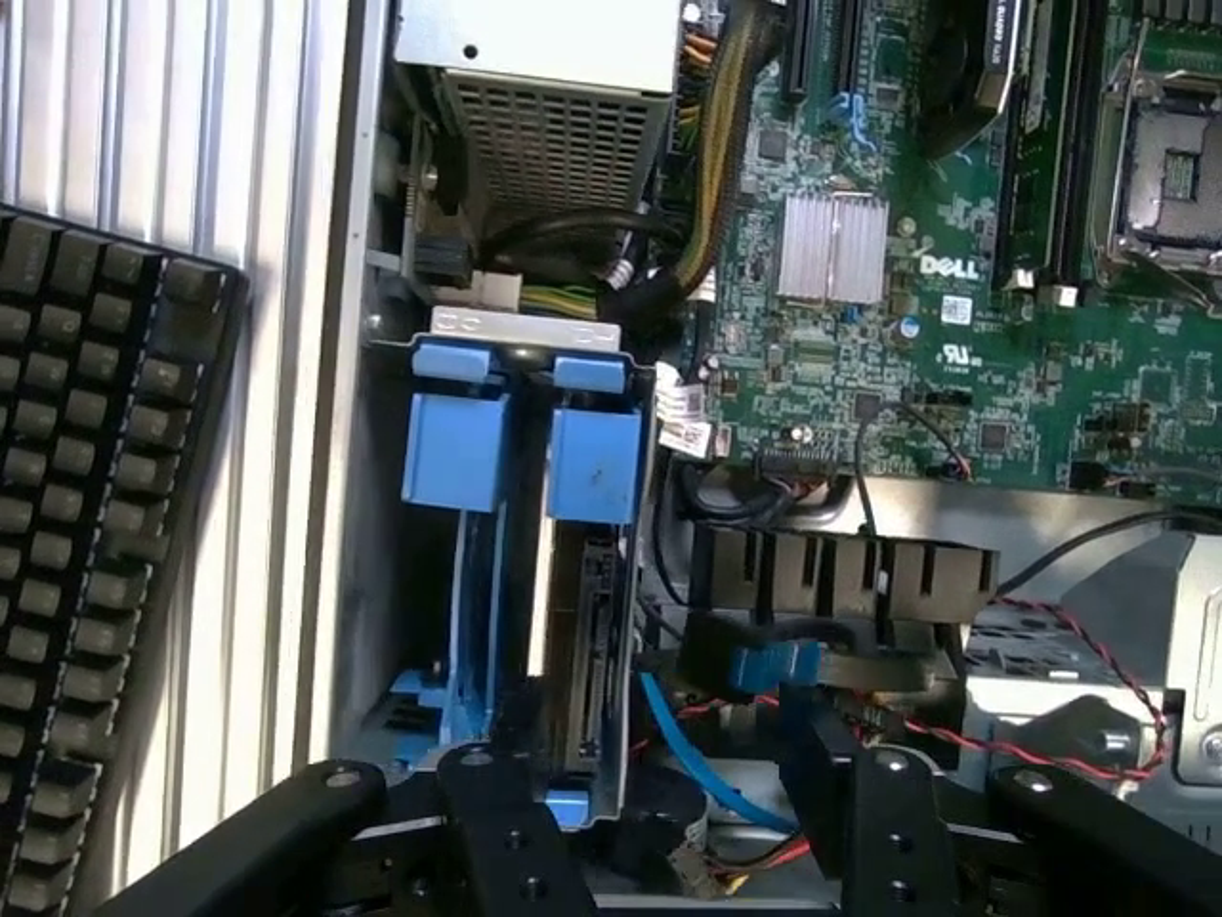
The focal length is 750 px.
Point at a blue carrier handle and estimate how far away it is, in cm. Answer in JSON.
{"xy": [594, 465], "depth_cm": 18.0}
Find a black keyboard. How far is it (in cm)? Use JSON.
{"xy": [96, 537], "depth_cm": 29.8}
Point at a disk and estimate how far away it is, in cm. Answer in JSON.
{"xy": [583, 660], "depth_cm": 18.7}
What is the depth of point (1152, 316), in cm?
33.2
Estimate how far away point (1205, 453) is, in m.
0.336
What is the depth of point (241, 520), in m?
0.333
